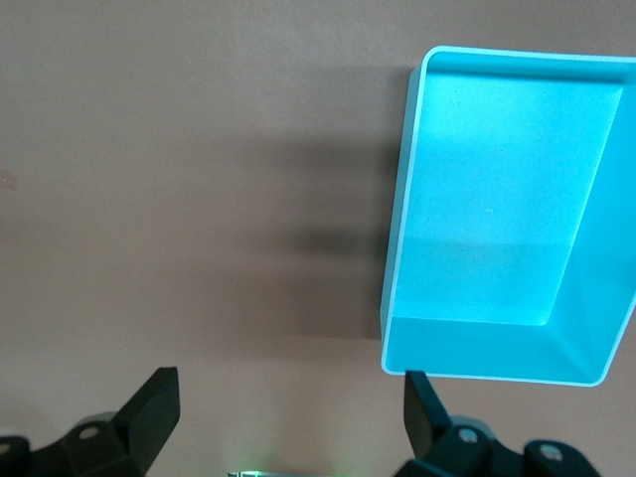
> The spot at pixel 619,43 to the spot at pixel 202,318, how far? Measure in inches. A rough figure will do. Number only.
22
> Can you tell if the spot at pixel 219,457 is closer to the camera than the spot at pixel 35,36? Reply YES or NO.
NO
> Is it the spot at pixel 556,421 or the spot at pixel 303,91 that's closer to the camera?
spot at pixel 303,91
> Guess how far the spot at pixel 202,318 is from the lens. Measure in inches. A rough figure will do. Number only.
20
> depth of the spot at pixel 619,43
Measure in inches. A rough figure will do. Number only.
15
